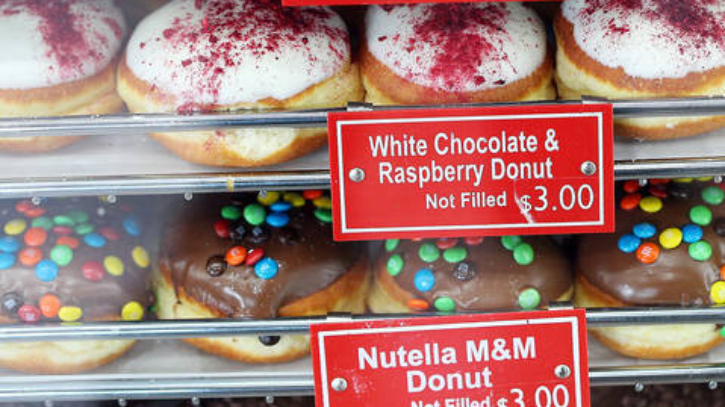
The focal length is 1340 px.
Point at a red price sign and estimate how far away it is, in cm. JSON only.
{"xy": [472, 171], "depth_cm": 52.3}
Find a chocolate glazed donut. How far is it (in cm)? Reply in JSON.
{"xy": [678, 260], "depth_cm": 56.7}
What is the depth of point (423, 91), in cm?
55.6
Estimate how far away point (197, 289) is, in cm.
57.2
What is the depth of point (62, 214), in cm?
60.2
